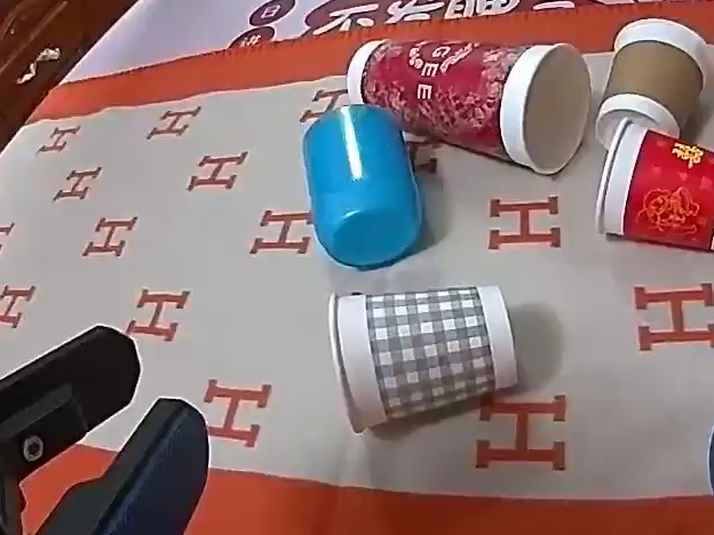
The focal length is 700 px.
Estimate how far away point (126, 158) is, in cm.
62.4
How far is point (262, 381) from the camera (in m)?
0.411
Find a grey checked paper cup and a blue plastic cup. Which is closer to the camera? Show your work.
Grey checked paper cup: at (405, 350), depth ~ 33.3 cm
Blue plastic cup: at (361, 180), depth ~ 43.5 cm
Depths: 33.3 < 43.5
Answer: grey checked paper cup
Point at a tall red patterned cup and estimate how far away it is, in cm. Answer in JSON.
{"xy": [520, 108], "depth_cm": 42.5}
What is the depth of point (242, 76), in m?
0.680
